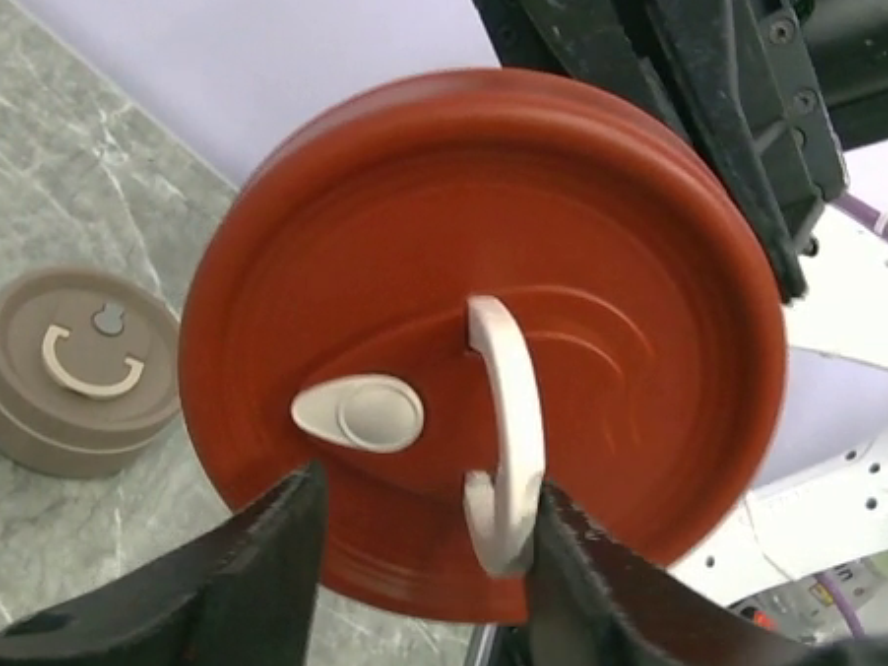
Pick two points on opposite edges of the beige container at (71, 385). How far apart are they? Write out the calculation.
Real size ≈ 12.4 cm
Edge pixels: (71, 268), (71, 477)
Apparent size = 477 − 268 = 209 px
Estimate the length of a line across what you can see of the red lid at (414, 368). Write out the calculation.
Real size ≈ 10.6 cm
Edge pixels: (197, 452), (753, 237)
Apparent size = √((753 − 197)² + (452 − 237)²) = 596 px
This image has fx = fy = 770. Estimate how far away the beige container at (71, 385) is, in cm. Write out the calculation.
Depth = focal length × real size ÷ apparent size = 770 × 12.4 ÷ 209 = 45.7 cm
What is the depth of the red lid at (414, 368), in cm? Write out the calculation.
Depth = focal length × real size ÷ apparent size = 770 × 10.6 ÷ 596 = 13.7 cm
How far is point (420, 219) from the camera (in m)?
0.132
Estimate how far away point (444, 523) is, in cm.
16.3
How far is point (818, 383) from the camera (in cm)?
73.6
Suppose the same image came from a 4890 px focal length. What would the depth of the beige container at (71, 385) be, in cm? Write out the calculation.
Depth = focal length × real size ÷ apparent size = 4890 × 12.4 ÷ 209 = 290.1 cm
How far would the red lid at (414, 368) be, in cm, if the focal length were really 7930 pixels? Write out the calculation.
Depth = focal length × real size ÷ apparent size = 7930 × 10.6 ÷ 596 = 141.0 cm
